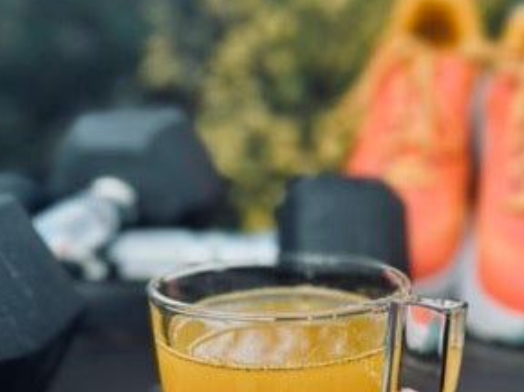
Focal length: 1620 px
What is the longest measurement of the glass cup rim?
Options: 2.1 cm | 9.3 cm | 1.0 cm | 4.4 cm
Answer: 9.3 cm
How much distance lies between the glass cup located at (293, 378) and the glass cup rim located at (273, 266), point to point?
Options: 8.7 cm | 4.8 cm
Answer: 8.7 cm
